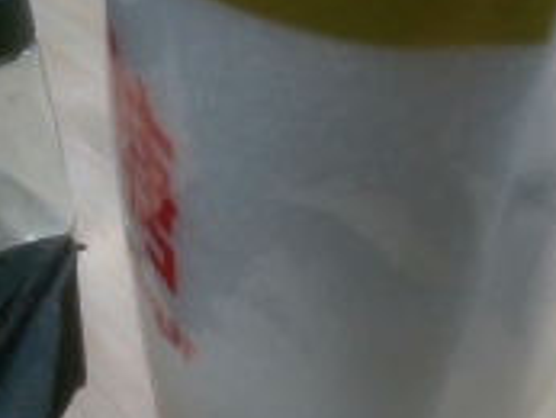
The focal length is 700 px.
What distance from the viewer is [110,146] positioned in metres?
0.272

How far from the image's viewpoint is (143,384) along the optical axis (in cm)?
17.9

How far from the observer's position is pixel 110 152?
269 millimetres

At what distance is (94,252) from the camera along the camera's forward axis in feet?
0.727

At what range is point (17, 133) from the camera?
0.196 m

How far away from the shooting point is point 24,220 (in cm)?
20.9

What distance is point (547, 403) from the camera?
0.568ft

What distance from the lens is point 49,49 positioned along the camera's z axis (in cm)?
34.5
